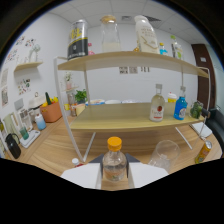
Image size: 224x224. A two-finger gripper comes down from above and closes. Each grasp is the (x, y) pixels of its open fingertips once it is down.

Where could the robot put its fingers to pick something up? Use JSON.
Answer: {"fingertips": [[71, 168], [85, 164]]}

